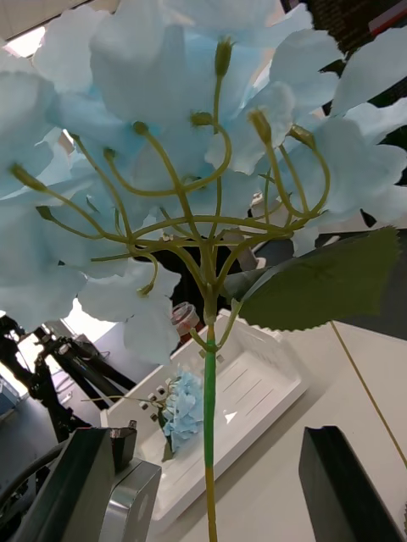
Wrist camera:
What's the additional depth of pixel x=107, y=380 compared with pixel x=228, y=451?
Roughly 50.9 cm

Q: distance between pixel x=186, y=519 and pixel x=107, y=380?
Roughly 58.7 cm

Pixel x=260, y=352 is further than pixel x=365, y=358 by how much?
Roughly 12.5 cm

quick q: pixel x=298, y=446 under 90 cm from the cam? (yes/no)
Yes

